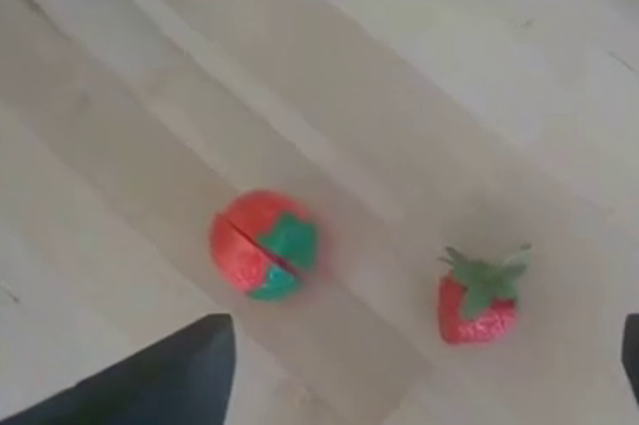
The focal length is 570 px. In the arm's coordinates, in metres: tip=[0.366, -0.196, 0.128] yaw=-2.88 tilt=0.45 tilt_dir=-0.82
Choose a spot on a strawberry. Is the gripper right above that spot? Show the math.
Strawberry: at (477, 303)
Spot straight below the gripper: (468, 317)
Gap right in the image: about 0.003 m
Gap up in the image: about 0.005 m
Image right, in the arm's axes = (cos(yaw), sin(yaw)) = (cos(-2.88), sin(-2.88)) = (-0.966, -0.259)
Image up, in the arm's axes = (-sin(yaw), cos(yaw)) = (0.259, -0.966)
Move = gap right * image right + gap up * image up = 0.003 * (-0.966, -0.259) + 0.005 * (0.259, -0.966) = (-0.002, -0.006) m
Goal = tip + move = (0.366, -0.196) + (-0.002, -0.006) = (0.364, -0.202) m
Distance to move = sqrt((-0.002)^2 + (-0.006)^2) = 0.006 m
Lined up (within 0.02 m)? 0.006 < 0.02, so yes
